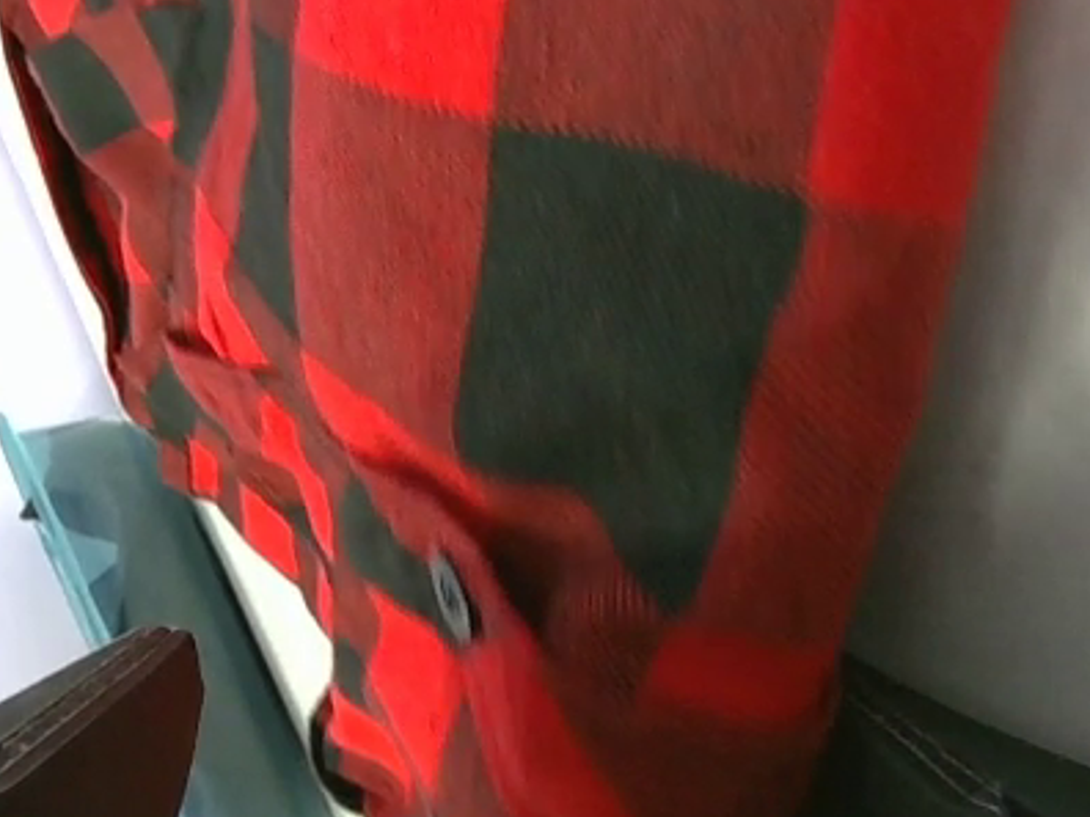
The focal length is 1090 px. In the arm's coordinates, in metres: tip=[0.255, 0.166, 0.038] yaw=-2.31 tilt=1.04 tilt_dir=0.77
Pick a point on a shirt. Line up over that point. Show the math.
Shirt: at (620, 314)
Going straight down, the gripper lands at: (667, 537)
Gap right in the image ≈ 0.018 m (measured in the arm's xy plane; from this camera angle, the point appears left of the landing spot)
Gap up in the image ≈ 0.064 m
Image right, in the arm's axes = (cos(yaw), sin(yaw)) = (cos(-2.31), sin(-2.31)) = (-0.674, -0.739)
Image up, in the arm's axes = (-sin(yaw), cos(yaw)) = (0.739, -0.674)
Move = gap right * image right + gap up * image up = 0.018 * (-0.674, -0.739) + 0.064 * (0.739, -0.674) = (0.035, -0.056) m
New position = tip + move = (0.255, 0.166) + (0.035, -0.056) = (0.290, 0.110) m
Length of the move = sqrt(0.035^2 + (-0.056)^2) = 0.066 m
Lined up before moving (within 0.02 m)? 0.066 >= 0.02, so no
